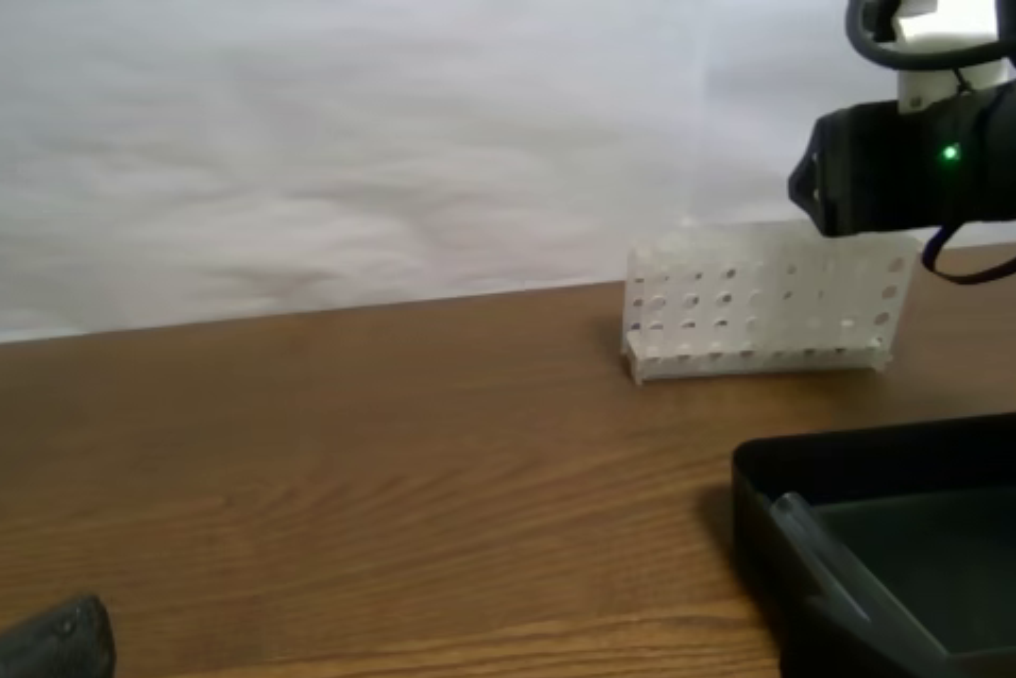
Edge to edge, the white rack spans 10 centimeters.
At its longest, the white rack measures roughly 19 centimeters.
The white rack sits 46 centimeters from the camera.
